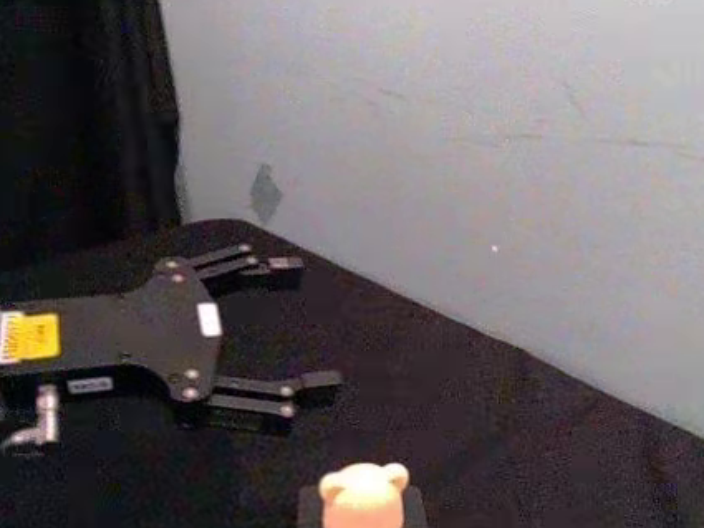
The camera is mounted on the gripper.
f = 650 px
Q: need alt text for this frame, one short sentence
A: A black robotic gripper extends over a dark cloth-covered surface beside a pale wall, with a small bear-eared figure in the foreground.
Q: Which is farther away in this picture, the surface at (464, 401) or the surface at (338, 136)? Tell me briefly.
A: That's the surface at (338, 136).
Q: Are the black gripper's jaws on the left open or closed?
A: open
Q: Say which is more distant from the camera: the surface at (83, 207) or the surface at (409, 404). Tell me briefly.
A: Farther: the surface at (83, 207)
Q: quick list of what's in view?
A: black robot gripper, peach bear-shaped object, black cloth, pale wall
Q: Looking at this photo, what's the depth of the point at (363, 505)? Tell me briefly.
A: Depth: 131 mm.
